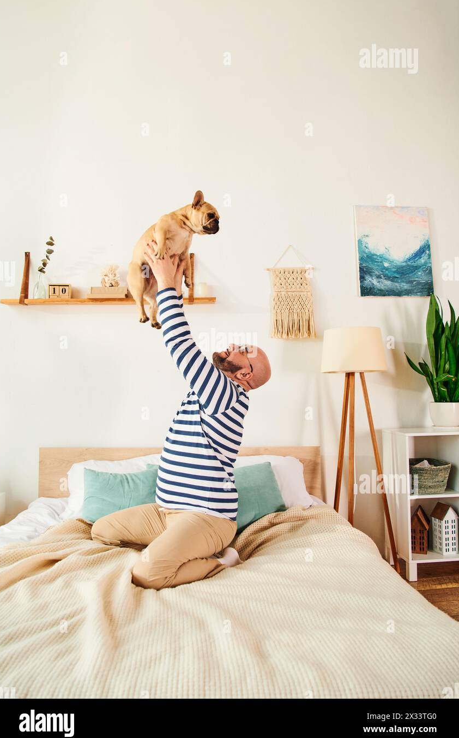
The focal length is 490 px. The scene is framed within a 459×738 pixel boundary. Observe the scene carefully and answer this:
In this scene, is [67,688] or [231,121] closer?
[67,688]

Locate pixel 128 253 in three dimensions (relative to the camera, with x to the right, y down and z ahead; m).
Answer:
(-0.58, -0.66, 2.81)

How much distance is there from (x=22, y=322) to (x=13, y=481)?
890mm

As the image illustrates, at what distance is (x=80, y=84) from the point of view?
2852mm

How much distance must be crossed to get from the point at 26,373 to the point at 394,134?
103 inches

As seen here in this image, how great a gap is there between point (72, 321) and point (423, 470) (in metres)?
2.12

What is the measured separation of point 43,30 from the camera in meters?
2.85

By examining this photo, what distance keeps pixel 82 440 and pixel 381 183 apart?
234 centimetres

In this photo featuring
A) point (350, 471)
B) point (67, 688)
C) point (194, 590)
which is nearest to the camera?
point (67, 688)

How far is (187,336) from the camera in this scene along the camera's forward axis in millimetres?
1595

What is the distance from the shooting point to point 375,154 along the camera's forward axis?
3.01m

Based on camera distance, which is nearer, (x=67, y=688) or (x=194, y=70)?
(x=67, y=688)

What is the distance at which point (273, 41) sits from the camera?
2.96 metres

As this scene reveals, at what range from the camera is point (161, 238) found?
4.20ft

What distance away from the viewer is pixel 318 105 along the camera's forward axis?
9.77ft

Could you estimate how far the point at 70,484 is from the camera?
2422 millimetres

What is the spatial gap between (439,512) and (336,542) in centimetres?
127

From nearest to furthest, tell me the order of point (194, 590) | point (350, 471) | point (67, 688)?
point (67, 688) < point (194, 590) < point (350, 471)

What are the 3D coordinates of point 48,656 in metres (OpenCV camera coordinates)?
(-0.38, 0.61, 1.04)

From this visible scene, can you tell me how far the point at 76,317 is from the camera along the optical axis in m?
2.80

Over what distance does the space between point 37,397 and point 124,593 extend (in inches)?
66.9

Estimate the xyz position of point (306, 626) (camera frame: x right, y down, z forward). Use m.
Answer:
(0.19, 0.62, 1.20)
